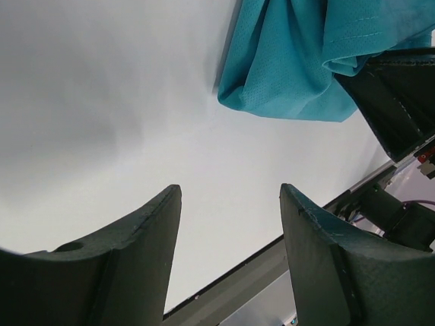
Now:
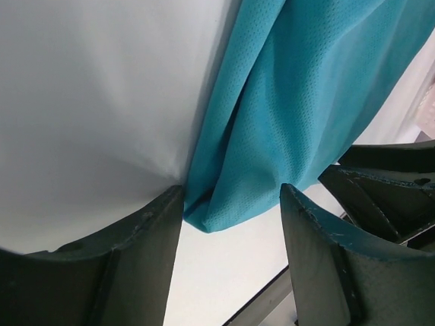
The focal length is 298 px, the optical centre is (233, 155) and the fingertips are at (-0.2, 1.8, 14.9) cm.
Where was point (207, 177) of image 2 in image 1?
[245, 60]
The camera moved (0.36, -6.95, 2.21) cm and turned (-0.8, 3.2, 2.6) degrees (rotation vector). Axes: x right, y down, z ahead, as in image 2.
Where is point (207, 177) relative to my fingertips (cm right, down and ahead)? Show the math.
Match in image 1: (245, 60)
Lens distortion: small
Without the rotation = (245, 60) rotated by (0.8, -3.2, -2.6) degrees = (224, 55)
Disparity in y = 55 − 177 = -122 px
Pixels from centre = 55 − 155 = -100 px
Depth = (focal length × move down − pixels from centre × move ahead) ÷ disparity = (298 × (-6.95) − (-100) × 2.21) ÷ (-122) = (-2071.1 − (-221)) ÷ (-122) = -1850.1 ÷ (-122) = 15.2 cm
Right of the camera = (x − centre x) × depth ÷ focal length = (207 − 233) × 15.2 ÷ 298 = -1.3 cm
Down from the camera = (y − centre y) × depth ÷ focal length = (177 − 155) × 15.2 ÷ 298 = 1.1 cm
From the fingertips = (right, down, depth) − fingertips = (-1.3, 1.1, 15.2) − (-0.2, 1.8, 14.9) = (-1.1, -0.7, 0.3) cm
Between the fingers? maybe
